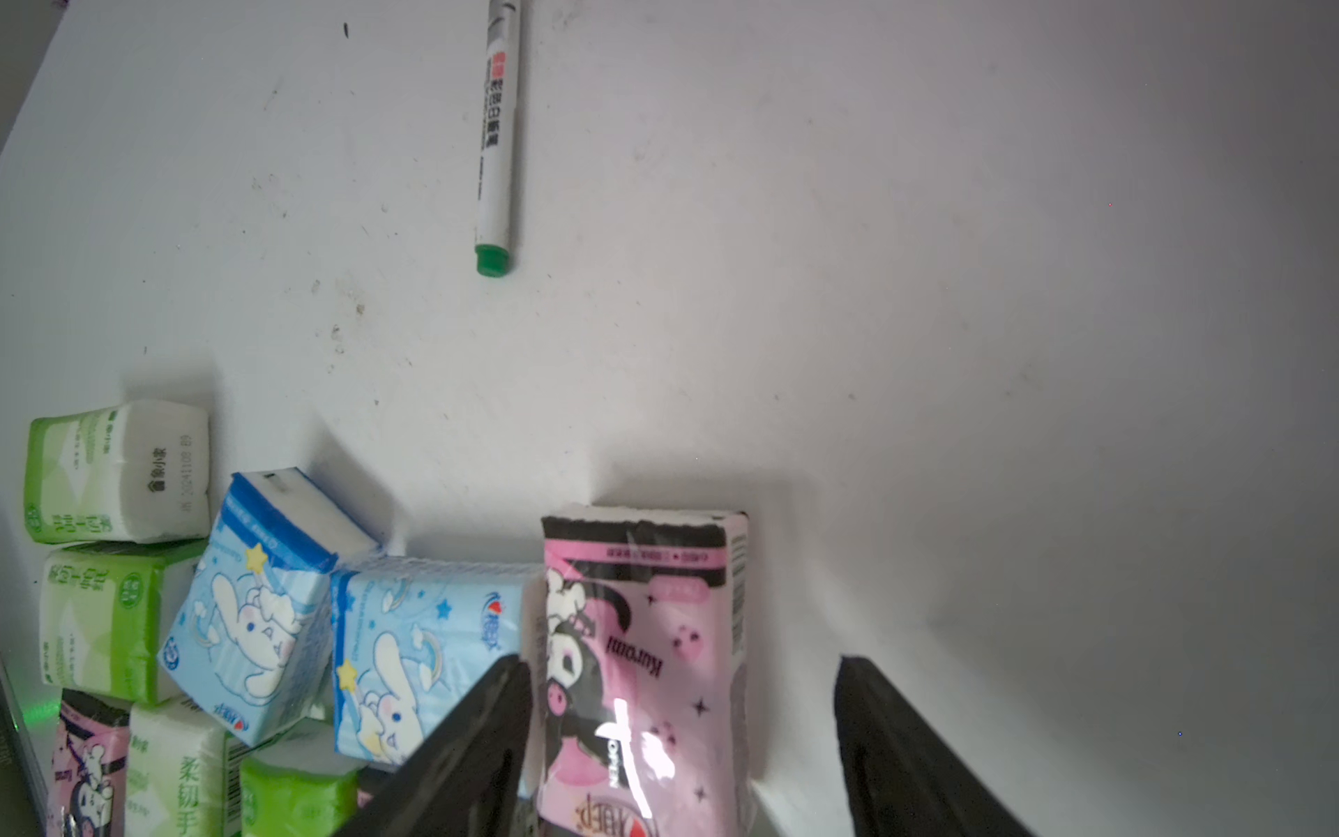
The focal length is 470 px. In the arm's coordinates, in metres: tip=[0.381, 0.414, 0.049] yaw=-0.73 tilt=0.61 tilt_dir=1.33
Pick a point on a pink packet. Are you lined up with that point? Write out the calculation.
Pink packet: at (645, 653)
Spot straight below the gripper: (684, 665)
Error right in the image ≈ -0.009 m
Error up in the image ≈ 0.001 m
Image right, in the arm's axes = (cos(yaw), sin(yaw)) = (cos(-0.73), sin(-0.73)) = (0.745, -0.667)
Image up, in the arm's axes = (-sin(yaw), cos(yaw)) = (0.667, 0.745)
Move = error right × image right + error up × image up = -0.009 × (0.745, -0.667) + 0.001 × (0.667, 0.745) = (-0.006, 0.007) m
Goal = tip + move = (0.381, 0.414) + (-0.006, 0.007) = (0.375, 0.421) m
Distance to move = √((-0.006)² + 0.007²) = 0.009 m
Lined up (within 0.02 m)? 0.009 < 0.02, so yes
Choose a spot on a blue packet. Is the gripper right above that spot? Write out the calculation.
Blue packet: at (427, 653)
Spot straight below the gripper: (684, 665)
Error right in the image ≈ -0.078 m
Error up in the image ≈ -0.009 m (measured in the arm's xy plane; from this camera angle, the point appears above the landing spot)
Image right, in the arm's axes = (cos(yaw), sin(yaw)) = (cos(-0.73), sin(-0.73)) = (0.745, -0.667)
Image up, in the arm's axes = (-sin(yaw), cos(yaw)) = (0.667, 0.745)
Move = error right × image right + error up × image up = -0.078 × (0.745, -0.667) + (-0.009) × (0.667, 0.745) = (-0.064, 0.045) m
Goal = tip + move = (0.381, 0.414) + (-0.064, 0.045) = (0.317, 0.459) m
Distance to move = √((-0.064)² + 0.045²) = 0.078 m
Lined up (within 0.02 m)? 0.078 ≥ 0.02, so no
